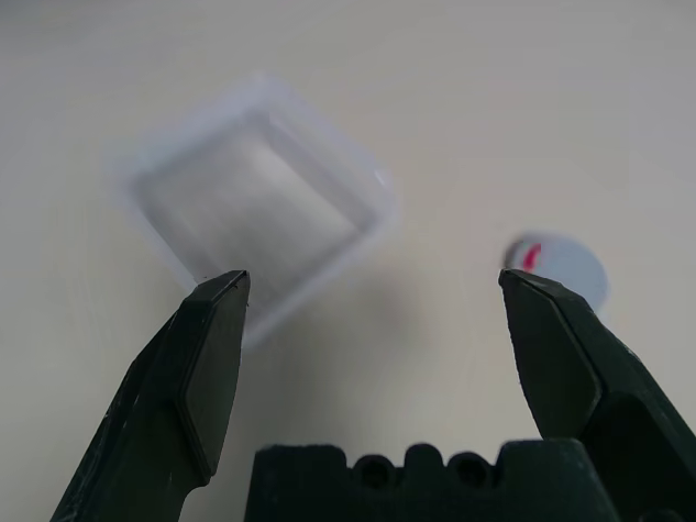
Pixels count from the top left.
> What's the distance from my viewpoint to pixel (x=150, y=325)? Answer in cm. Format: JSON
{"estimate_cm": 18.7}
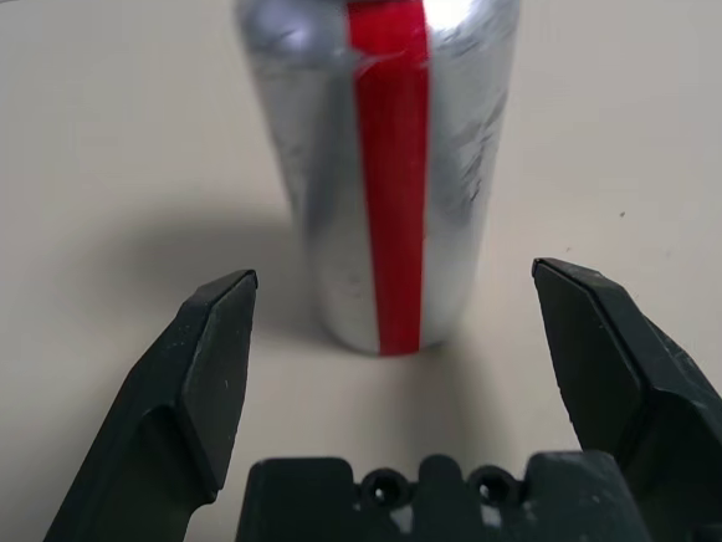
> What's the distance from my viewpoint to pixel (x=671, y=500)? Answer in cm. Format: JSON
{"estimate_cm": 7.5}
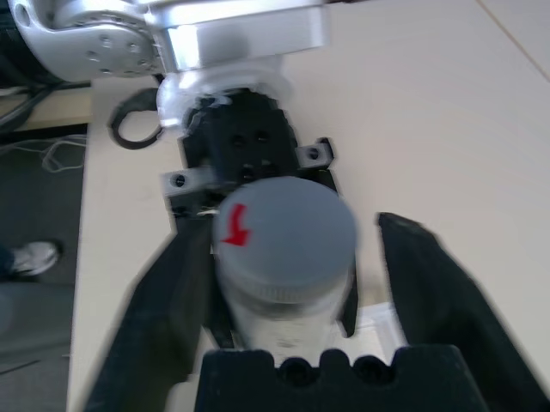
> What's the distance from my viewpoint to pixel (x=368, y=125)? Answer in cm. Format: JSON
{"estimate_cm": 41.7}
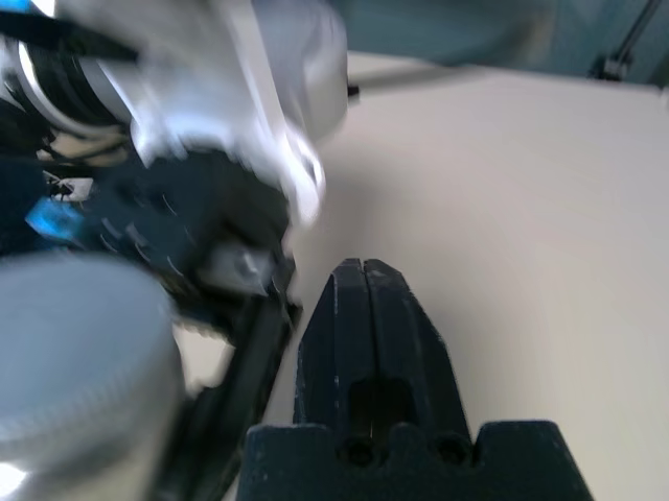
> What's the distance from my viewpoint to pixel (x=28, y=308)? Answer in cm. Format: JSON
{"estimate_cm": 8.1}
